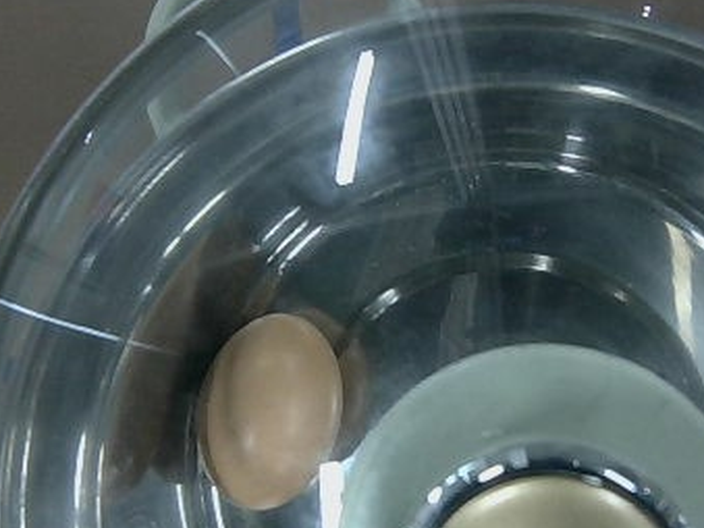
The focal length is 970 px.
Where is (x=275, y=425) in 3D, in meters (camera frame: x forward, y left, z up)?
(0.277, 0.022, -0.046)

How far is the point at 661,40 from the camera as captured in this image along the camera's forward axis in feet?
0.67

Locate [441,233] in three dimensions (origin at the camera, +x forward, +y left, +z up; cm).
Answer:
(27.7, -2.6, 0.9)

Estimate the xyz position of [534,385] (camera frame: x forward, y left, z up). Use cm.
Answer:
(15.5, -3.0, -2.0)

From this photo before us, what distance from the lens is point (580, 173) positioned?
0.829 feet

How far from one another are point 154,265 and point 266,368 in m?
0.06

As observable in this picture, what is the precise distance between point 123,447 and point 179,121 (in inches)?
3.23

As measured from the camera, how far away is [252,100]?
8.43 inches

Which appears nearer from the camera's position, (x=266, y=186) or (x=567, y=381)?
(x=567, y=381)

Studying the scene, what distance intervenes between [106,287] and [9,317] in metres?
0.02

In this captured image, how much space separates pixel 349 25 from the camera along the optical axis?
20.6cm

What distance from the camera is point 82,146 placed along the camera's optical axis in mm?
202

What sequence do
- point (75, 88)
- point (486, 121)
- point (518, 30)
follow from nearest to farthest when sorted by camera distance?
point (518, 30), point (486, 121), point (75, 88)

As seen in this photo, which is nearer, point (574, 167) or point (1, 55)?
point (574, 167)

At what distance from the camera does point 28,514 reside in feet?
0.71

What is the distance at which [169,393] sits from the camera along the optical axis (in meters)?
0.26

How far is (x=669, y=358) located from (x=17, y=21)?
0.872ft

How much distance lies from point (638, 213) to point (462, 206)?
49 millimetres

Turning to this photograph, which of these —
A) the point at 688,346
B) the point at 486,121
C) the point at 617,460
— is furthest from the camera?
the point at 688,346

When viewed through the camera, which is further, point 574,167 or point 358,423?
point 358,423

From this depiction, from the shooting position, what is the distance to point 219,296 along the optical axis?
10.21 inches

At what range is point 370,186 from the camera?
0.26 m
